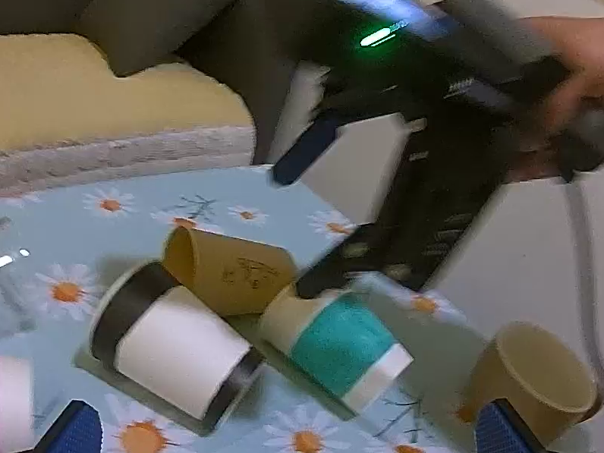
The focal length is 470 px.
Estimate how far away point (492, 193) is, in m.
0.18
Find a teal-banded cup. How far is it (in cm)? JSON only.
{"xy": [328, 337], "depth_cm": 30.4}
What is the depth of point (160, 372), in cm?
25.4
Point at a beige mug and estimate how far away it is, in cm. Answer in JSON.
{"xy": [561, 402], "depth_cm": 31.7}
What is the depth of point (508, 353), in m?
0.33
